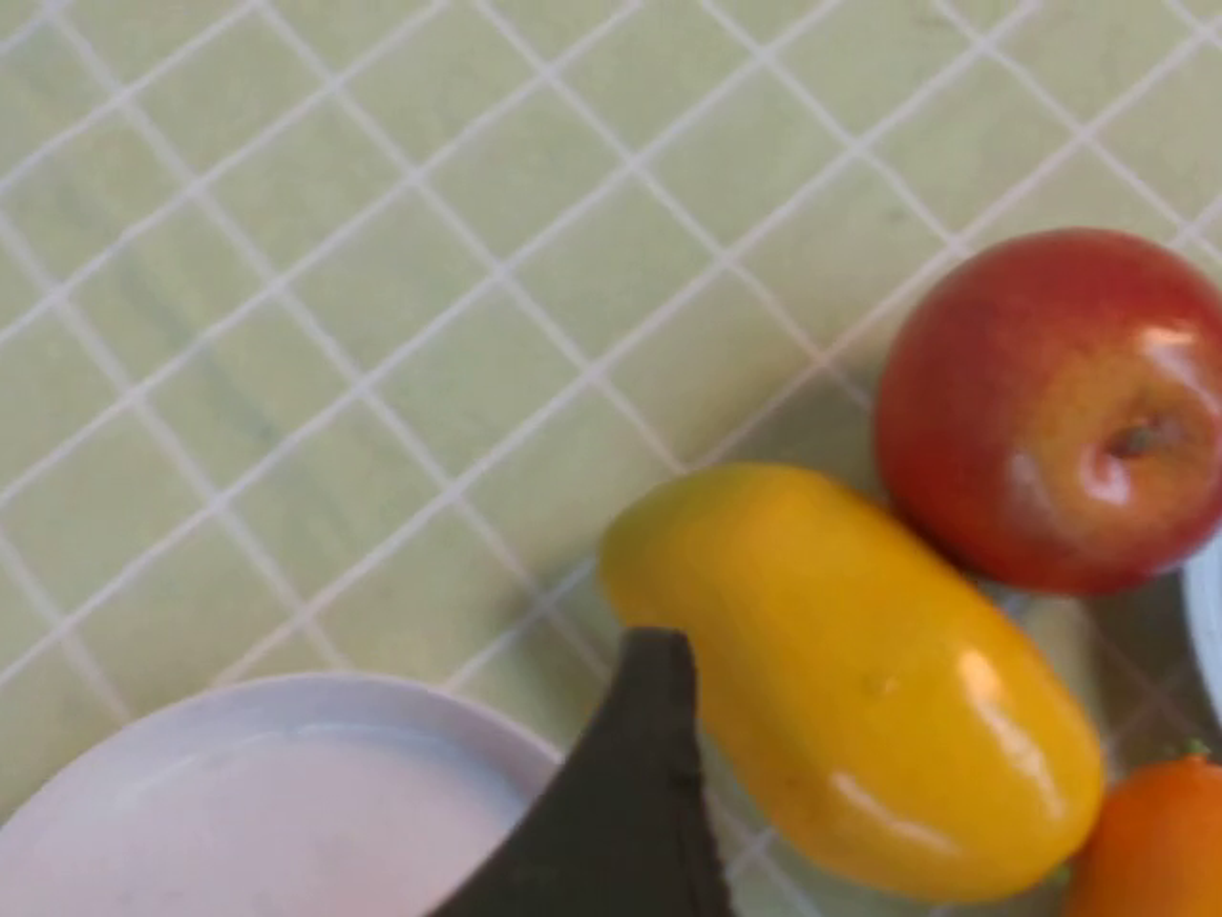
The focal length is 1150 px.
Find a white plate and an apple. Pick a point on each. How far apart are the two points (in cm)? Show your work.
White plate: pixel (298, 793), depth ≈ 28.6 cm
Apple: pixel (1051, 405), depth ≈ 23.2 cm
Difference in the image plane ≈ 18.9 cm
Depth difference = 28.6 − 23.2 = 5.4 cm
Total distance = √(difference in the image plane² + depth difference²) = √(18.9² + 5.4²) = 19.7 cm
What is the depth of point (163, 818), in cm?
28.5
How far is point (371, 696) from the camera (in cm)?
27.6
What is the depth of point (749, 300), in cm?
31.7
